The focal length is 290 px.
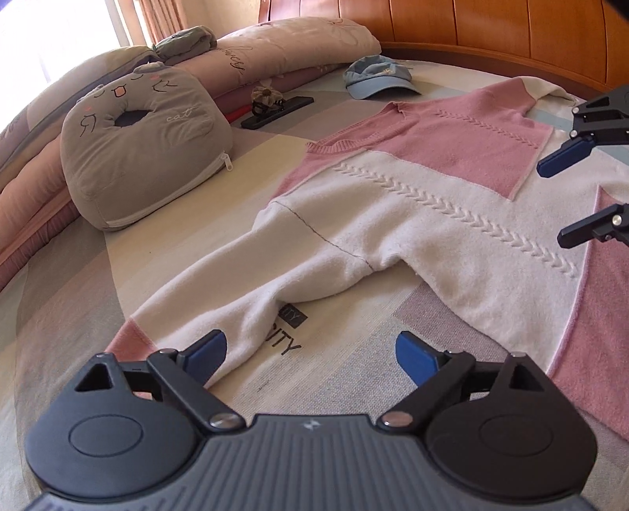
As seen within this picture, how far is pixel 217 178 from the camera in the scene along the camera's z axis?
42.0 cm

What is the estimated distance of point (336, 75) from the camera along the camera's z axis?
76.6 cm

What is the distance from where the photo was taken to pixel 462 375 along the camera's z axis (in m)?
0.077

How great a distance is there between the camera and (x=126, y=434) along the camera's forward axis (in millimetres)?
47

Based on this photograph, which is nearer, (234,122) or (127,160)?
(127,160)

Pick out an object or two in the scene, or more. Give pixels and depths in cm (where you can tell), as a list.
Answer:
- grey cat-face cushion (145,145): 38.2 cm
- wooden headboard (491,35)
- blue cap (377,79): 53.7 cm

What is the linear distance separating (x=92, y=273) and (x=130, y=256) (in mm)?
75

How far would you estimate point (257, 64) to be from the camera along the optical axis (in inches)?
23.62

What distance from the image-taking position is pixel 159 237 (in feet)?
1.117

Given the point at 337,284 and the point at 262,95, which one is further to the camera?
the point at 262,95

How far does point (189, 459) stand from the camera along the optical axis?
0.045m

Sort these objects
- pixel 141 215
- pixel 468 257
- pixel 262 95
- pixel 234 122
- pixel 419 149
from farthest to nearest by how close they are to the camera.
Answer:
pixel 234 122
pixel 262 95
pixel 141 215
pixel 419 149
pixel 468 257

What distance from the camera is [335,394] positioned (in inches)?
6.78

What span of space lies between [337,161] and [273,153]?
0.133 m

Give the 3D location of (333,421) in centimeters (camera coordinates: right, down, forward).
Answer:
(0.5, 3.6, 6.0)

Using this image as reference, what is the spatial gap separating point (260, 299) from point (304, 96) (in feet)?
1.871

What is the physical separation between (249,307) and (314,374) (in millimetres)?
76

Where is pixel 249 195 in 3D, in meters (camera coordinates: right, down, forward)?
(-0.079, -0.090, 0.362)
